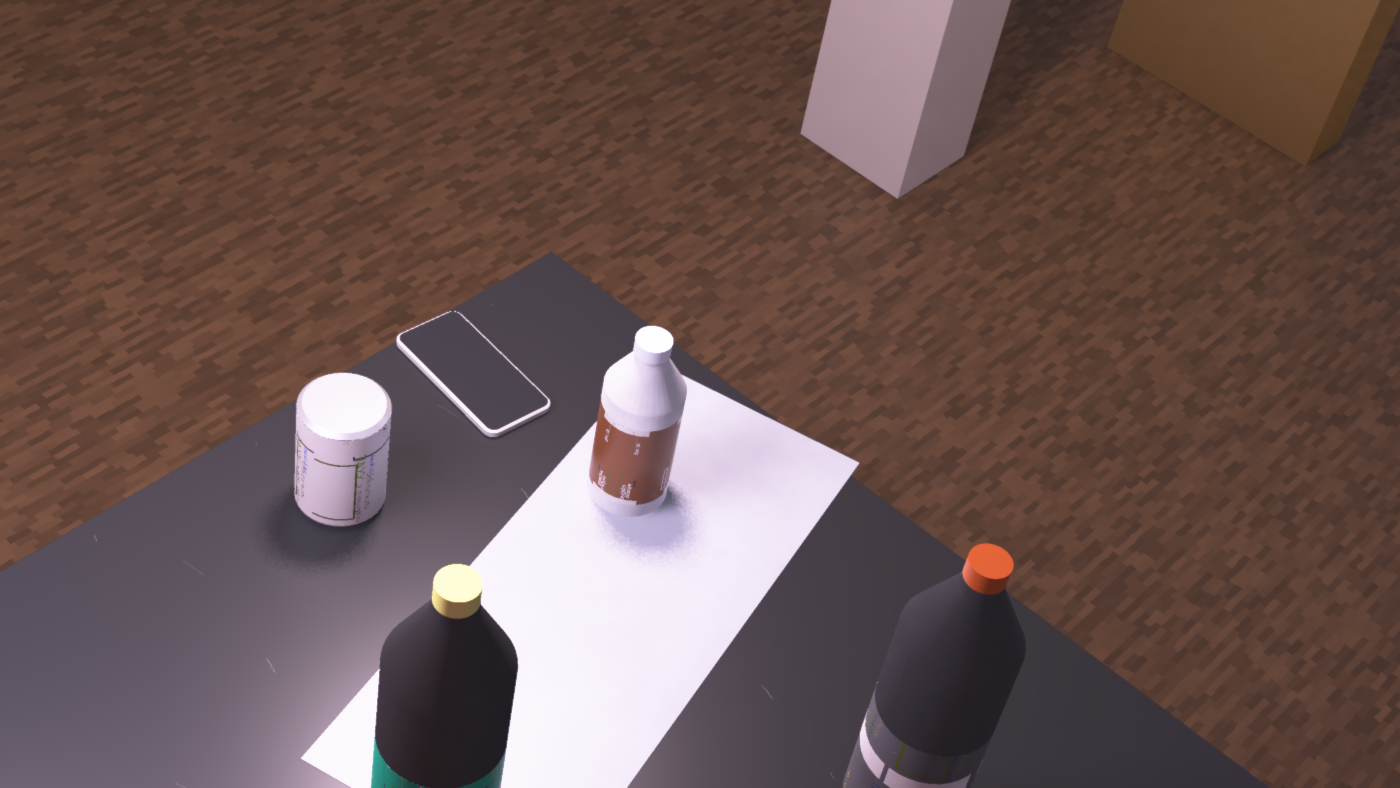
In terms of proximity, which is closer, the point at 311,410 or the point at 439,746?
the point at 439,746

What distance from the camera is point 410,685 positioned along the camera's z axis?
1.321 m

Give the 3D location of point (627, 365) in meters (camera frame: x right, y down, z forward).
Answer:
(-0.058, -0.023, 1.693)

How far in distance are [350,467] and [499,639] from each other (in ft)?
1.235

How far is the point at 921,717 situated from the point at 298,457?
559mm

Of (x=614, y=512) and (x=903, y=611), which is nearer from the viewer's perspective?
(x=903, y=611)

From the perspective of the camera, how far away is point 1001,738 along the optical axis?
1671 millimetres

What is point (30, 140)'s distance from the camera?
9.614ft

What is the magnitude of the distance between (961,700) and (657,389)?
404mm

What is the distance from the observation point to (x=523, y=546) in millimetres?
1736

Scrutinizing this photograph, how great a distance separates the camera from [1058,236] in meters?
3.124

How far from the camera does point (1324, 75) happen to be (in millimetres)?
3239

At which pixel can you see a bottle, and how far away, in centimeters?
[445,692], 131.6 centimeters

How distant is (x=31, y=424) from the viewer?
2.566 metres

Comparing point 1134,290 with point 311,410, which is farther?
point 1134,290

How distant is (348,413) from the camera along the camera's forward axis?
5.448 ft

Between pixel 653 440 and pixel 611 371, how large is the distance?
65 millimetres

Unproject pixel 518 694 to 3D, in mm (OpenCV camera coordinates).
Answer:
(-140, 231, 1630)
